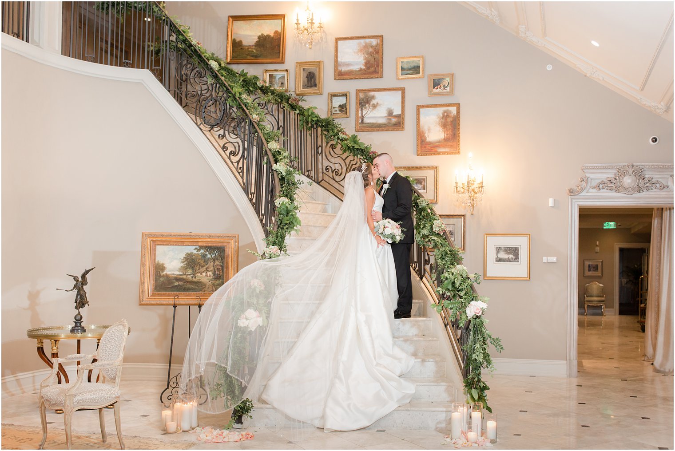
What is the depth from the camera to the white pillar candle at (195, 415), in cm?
499.6
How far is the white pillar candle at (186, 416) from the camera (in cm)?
493.4
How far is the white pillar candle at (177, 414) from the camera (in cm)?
493.4
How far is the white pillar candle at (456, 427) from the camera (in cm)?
467.6
